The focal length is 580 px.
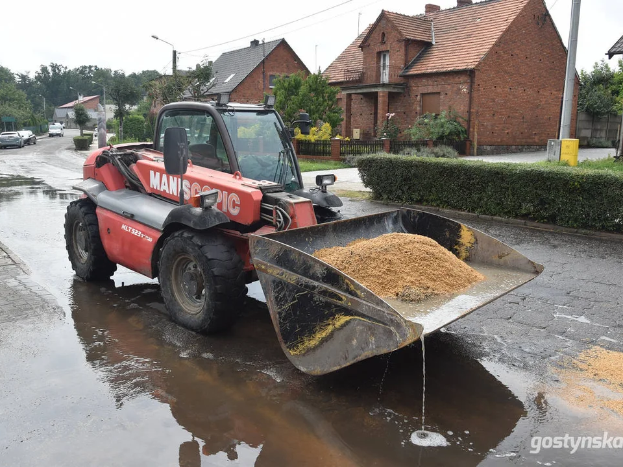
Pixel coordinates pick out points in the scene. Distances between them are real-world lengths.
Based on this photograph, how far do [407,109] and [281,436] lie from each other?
30.4 meters

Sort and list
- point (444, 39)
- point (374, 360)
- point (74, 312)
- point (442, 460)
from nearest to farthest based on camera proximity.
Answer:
point (442, 460), point (374, 360), point (74, 312), point (444, 39)

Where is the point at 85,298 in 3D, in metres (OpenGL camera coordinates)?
(-2.67, -0.77, -6.90)

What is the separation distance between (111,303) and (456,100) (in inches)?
1027

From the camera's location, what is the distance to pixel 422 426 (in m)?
4.07

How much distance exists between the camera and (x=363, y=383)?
15.5 ft

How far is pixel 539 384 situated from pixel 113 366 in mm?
3571

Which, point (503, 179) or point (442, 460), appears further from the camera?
point (503, 179)

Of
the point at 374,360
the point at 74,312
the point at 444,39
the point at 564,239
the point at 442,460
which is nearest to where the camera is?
the point at 442,460

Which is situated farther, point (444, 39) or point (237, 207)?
point (444, 39)

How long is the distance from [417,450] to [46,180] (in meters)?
19.1

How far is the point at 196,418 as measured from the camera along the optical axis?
417cm

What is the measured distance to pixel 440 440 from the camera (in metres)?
3.89

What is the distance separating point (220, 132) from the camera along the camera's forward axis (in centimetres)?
611

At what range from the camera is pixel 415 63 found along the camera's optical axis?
32.3m

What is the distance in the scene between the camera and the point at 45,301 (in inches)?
264

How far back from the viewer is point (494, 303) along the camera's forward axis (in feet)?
22.3

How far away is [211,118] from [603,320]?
4.73m

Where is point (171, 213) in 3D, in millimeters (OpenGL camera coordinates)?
(-1368, 199, -5684)

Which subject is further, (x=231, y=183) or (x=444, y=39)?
(x=444, y=39)

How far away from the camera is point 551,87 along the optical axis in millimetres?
32992

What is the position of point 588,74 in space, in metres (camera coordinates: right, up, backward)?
(18.12, 10.39, -38.21)

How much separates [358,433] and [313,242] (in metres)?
1.94
